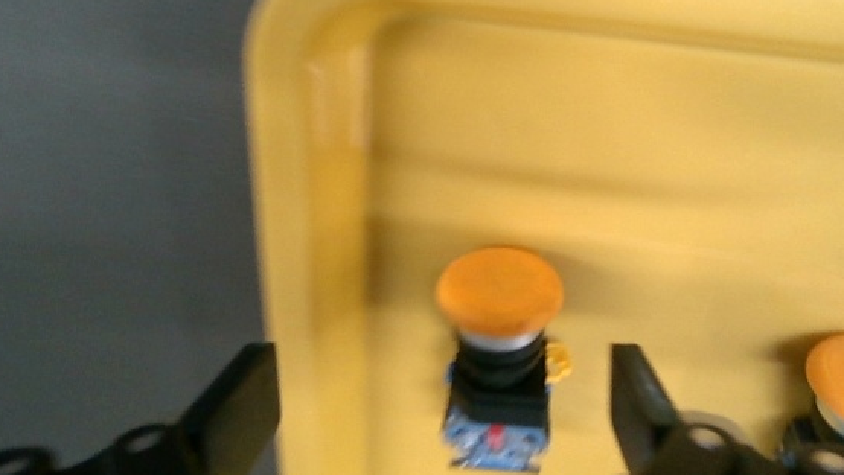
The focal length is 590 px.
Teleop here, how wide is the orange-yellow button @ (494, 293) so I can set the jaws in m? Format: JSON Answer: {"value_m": 0.040}
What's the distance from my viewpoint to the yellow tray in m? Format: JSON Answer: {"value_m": 0.181}
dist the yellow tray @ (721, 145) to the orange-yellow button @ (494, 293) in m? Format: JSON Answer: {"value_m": 0.084}
